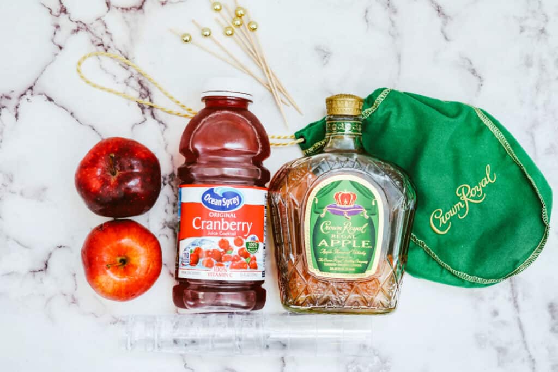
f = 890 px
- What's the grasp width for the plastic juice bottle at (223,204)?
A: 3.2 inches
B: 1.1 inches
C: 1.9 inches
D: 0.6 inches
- A
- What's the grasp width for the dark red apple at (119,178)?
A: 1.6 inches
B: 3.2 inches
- B
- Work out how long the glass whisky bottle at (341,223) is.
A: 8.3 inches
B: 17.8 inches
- A
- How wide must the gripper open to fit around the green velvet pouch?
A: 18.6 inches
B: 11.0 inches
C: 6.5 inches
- C
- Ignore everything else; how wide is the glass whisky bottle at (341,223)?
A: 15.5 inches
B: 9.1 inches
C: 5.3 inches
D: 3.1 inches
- C
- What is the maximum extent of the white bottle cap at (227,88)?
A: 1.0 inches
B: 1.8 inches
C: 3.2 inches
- B
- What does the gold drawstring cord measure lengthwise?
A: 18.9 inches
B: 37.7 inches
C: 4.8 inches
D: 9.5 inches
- D
